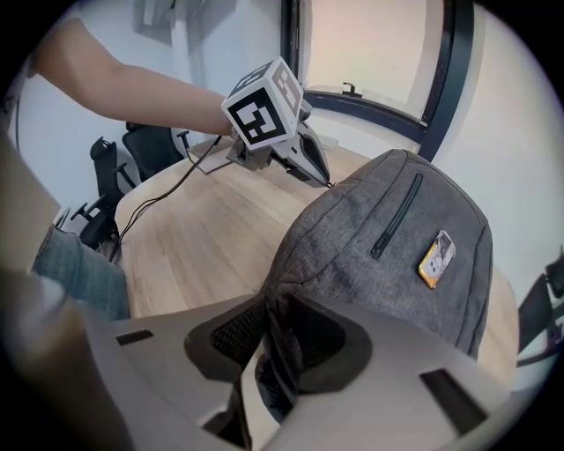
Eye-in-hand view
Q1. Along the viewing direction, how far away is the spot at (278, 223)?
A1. 20 centimetres

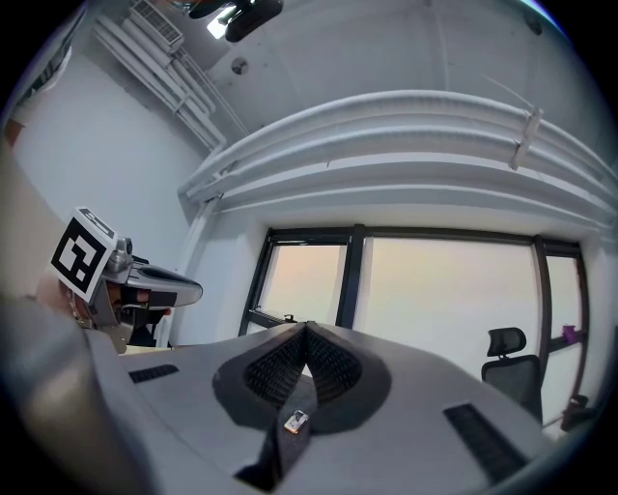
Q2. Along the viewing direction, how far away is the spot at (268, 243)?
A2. 144 centimetres

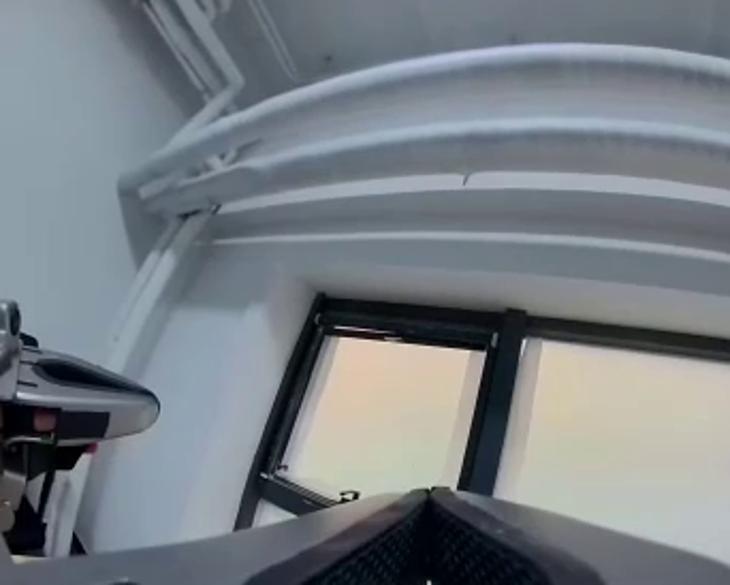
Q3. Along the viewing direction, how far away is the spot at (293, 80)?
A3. 202 centimetres

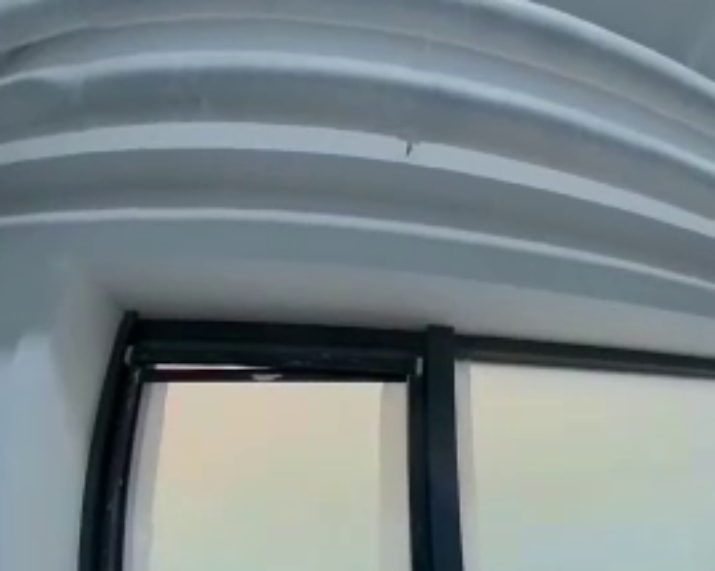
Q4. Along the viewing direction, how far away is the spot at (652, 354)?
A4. 112 centimetres

